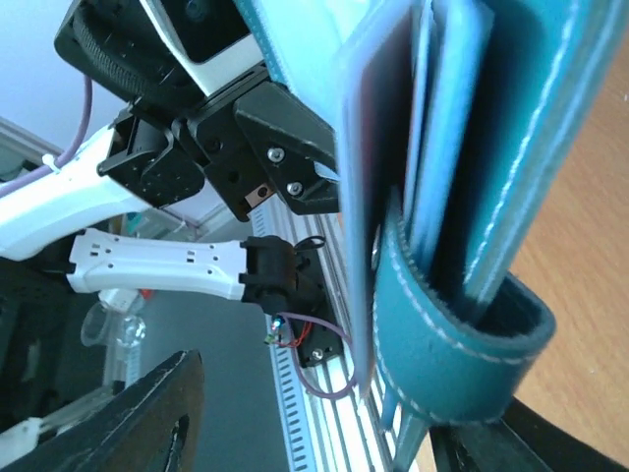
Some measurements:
What depth would a depth sensor at the camera report for the point at (179, 336)?
a) 15.1 inches b) 29.3 inches
b

What is the depth value of the point at (539, 450)?
a) 2.0 inches b) 3.4 inches c) 5.7 inches d) 1.2 inches
a

What's the distance to the point at (28, 372) from the camera position?
a) 115.8 inches b) 60.4 inches
a

need distance the point at (25, 276) to the point at (539, 450)
a) 18.4 inches b) 11.0 inches c) 6.5 inches d) 30.8 inches
a

